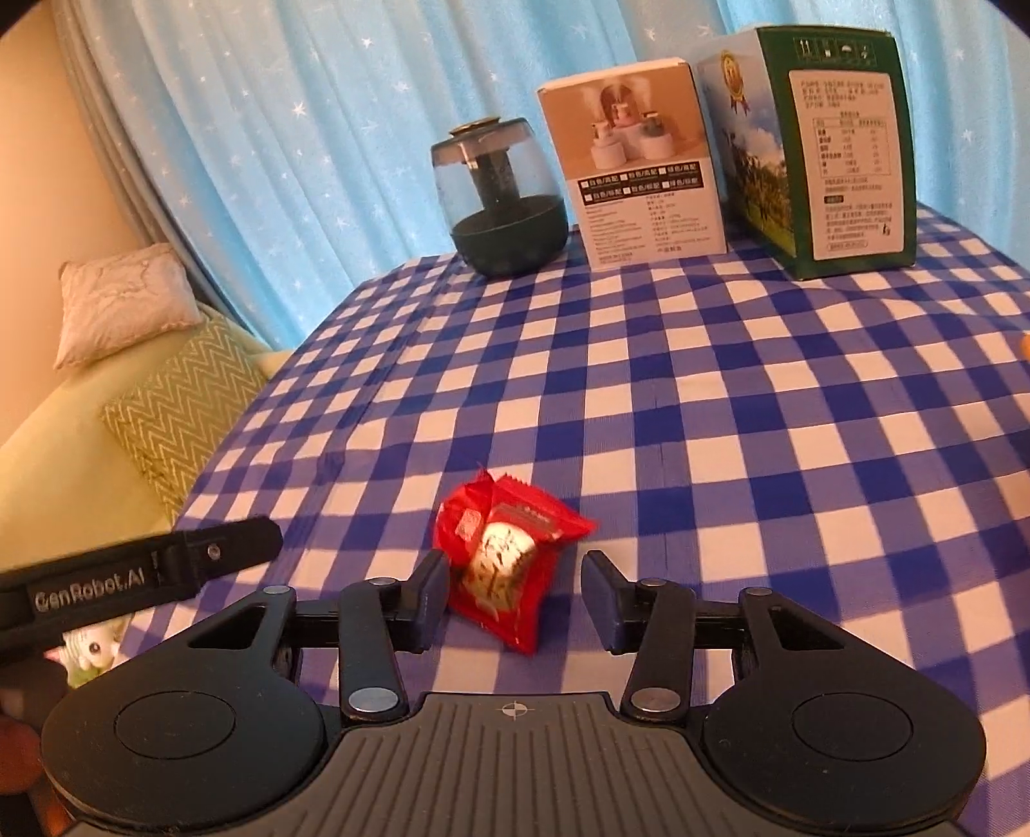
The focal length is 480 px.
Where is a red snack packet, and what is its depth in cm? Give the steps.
Location: (502, 533)
Endpoints: (468, 618), (531, 486)
Span in the image = √((531 - 468)² + (618 - 486)²) = 146 px
Real span ≈ 6.3 cm
Depth = focal length · real span / span in the image = 480 · 6.3 / 146 = 20.7 cm
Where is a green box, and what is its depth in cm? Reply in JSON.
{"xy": [806, 105], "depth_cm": 22.5}
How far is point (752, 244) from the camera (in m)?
0.379
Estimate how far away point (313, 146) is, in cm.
74.4
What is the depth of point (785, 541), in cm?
18.1
